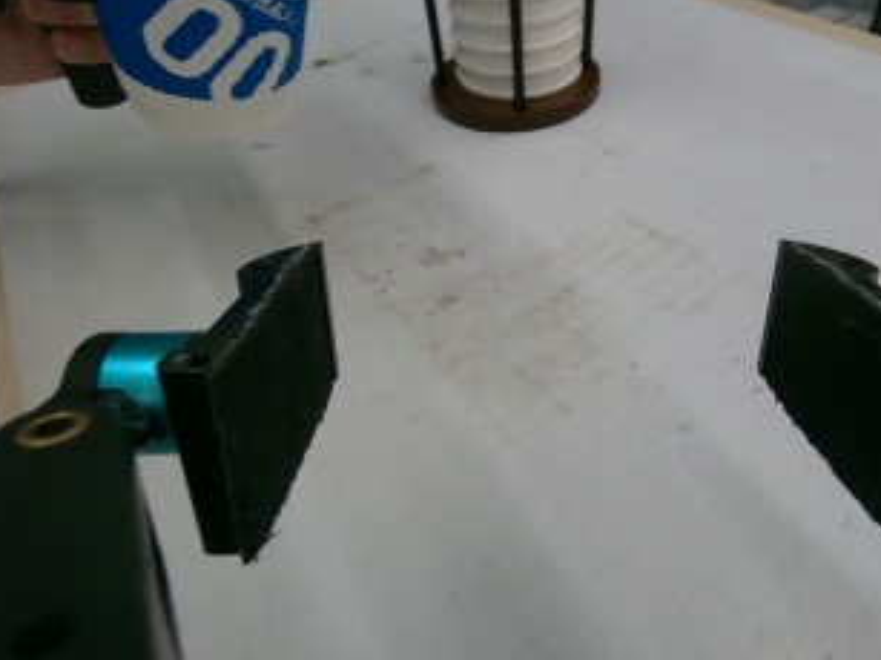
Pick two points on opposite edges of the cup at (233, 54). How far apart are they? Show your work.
Actual size ≈ 5.5 cm
Endpoints: (113, 54), (302, 54)
Size in pixels = 302 - 113 = 189 px
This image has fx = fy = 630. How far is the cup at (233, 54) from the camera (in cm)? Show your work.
Depth = focal length · actual size / size in pixels = 630 · 5.5 / 189 = 18.3 cm
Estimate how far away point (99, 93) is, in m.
0.279
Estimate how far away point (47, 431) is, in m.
0.066
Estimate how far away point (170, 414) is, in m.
0.070
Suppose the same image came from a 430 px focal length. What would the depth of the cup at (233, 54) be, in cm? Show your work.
Depth = focal length · actual size / size in pixels = 430 · 5.5 / 189 = 12.5 cm
